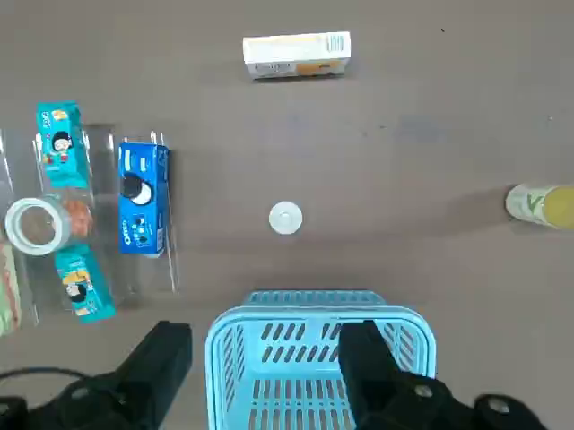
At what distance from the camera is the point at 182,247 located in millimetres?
639

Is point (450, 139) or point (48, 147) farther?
point (450, 139)

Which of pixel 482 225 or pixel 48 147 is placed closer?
pixel 48 147

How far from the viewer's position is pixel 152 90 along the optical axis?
1.968 feet

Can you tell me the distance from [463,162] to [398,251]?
19.5cm

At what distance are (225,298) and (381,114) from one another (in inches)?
17.28

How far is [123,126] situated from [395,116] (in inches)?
18.87

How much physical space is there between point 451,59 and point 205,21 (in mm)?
424

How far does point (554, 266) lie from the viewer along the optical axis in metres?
0.640

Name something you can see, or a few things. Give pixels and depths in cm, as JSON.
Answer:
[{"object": "blue basket", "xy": [320, 363], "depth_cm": 66.8}, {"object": "lid", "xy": [287, 218], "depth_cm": 63.0}]

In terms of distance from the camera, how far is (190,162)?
61.7cm

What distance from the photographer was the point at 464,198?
0.623 meters

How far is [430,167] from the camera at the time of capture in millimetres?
616

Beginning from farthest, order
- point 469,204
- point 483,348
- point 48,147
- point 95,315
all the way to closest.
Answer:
point 483,348, point 469,204, point 95,315, point 48,147

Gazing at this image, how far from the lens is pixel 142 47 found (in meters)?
0.589

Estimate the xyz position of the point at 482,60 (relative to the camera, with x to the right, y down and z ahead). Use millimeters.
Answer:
(330, -272, 589)

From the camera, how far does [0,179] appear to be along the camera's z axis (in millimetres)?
623

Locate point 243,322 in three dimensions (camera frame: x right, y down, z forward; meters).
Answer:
(-0.063, 0.141, 0.473)
